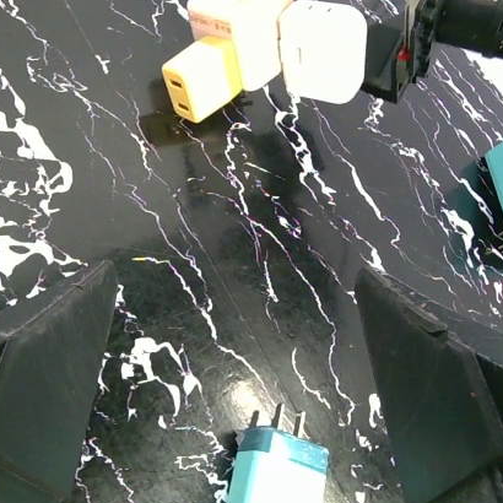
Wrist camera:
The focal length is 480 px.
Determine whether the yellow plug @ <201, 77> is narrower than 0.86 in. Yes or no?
no
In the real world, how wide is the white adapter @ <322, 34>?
2.2 in
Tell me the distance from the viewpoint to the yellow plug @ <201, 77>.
11.9 in
